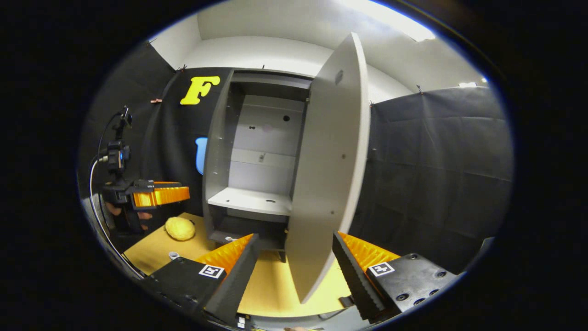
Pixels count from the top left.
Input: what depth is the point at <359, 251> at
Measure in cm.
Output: Estimated at 9.4 cm.
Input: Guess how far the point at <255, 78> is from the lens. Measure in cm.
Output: Around 49.7 cm.
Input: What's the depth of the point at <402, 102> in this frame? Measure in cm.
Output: 86.3 cm.
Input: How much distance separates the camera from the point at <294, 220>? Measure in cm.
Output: About 49.1 cm from the camera.
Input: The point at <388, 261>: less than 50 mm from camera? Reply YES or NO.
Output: NO
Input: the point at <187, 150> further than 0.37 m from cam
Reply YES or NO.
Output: YES
